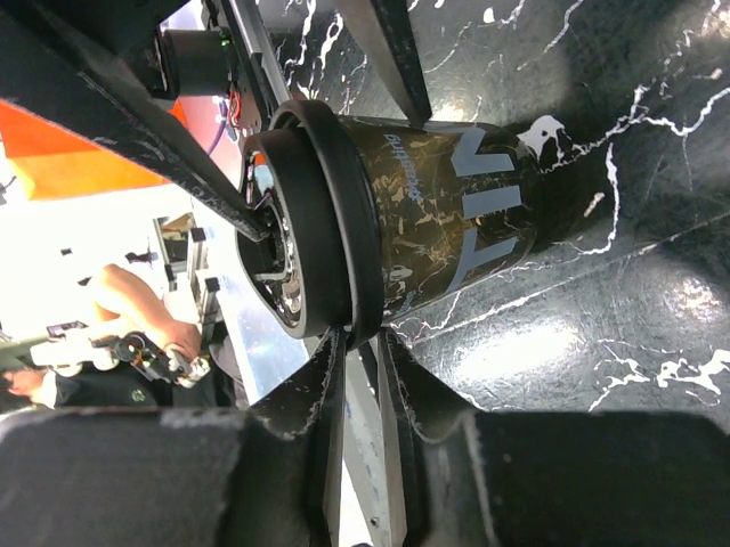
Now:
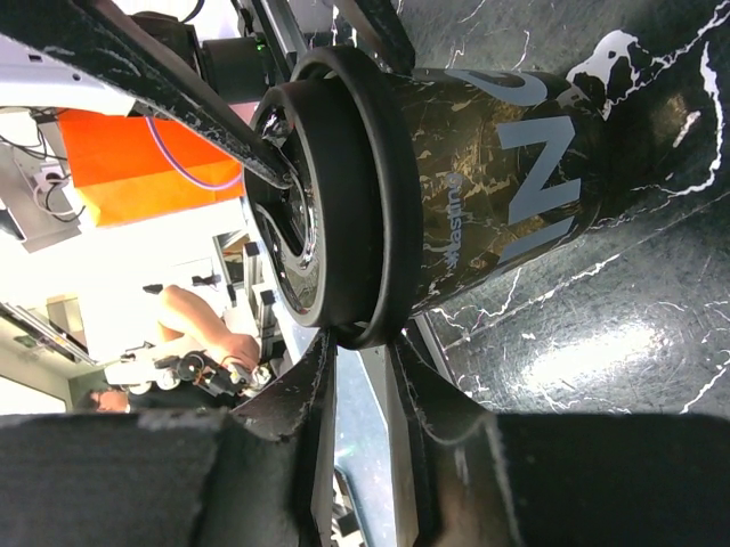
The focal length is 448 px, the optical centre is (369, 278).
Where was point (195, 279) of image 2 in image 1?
[130, 256]
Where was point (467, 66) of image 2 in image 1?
hidden
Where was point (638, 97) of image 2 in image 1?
[561, 172]
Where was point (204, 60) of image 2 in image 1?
[166, 50]
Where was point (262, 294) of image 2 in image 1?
[207, 281]
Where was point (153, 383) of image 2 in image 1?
[86, 364]
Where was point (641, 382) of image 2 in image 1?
[549, 396]
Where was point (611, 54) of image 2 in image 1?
[544, 133]
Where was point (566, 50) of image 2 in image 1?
[509, 120]
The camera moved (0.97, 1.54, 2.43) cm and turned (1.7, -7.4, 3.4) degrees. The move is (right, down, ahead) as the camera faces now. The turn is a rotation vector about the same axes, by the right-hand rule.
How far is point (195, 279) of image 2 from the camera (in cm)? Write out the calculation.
Same point in image 1: (130, 256)
Lens distortion: small
Without the rotation = (130, 256) rotated by (-1.7, 7.4, -3.4) degrees = (200, 282)
Shift in x = 200 − 195 = 5 px, too small to triangulate
Estimated depth ≈ 311.4 cm
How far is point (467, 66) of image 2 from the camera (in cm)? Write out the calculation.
Same point in image 1: hidden, so can't triangulate
Estimated depth ≈ 20.6 cm
